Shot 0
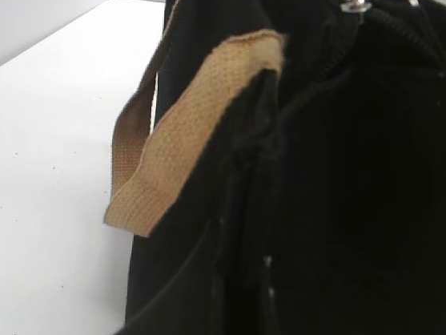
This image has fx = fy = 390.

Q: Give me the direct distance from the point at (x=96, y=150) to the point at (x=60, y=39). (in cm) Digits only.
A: 30.9
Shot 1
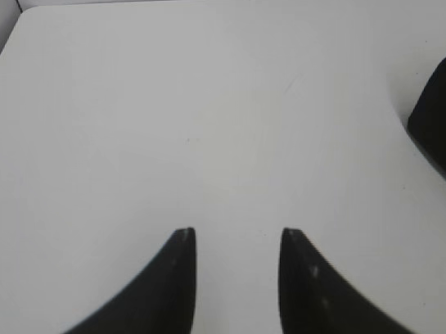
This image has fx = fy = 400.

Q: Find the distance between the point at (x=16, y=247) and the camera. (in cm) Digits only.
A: 39.0
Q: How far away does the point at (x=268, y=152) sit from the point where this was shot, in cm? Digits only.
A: 46.0
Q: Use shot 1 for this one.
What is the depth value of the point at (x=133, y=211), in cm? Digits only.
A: 41.1
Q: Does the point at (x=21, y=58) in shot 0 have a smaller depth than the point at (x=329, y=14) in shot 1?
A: Yes
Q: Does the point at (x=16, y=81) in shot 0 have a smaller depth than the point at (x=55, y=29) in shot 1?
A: Yes
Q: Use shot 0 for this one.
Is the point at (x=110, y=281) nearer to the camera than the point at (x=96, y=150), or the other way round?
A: point at (x=110, y=281)
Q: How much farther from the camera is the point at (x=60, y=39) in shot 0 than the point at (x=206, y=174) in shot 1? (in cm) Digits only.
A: 16.1
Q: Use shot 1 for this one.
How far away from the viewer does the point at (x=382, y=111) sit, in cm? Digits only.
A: 49.8
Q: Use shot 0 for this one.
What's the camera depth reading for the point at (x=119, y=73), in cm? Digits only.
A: 51.5
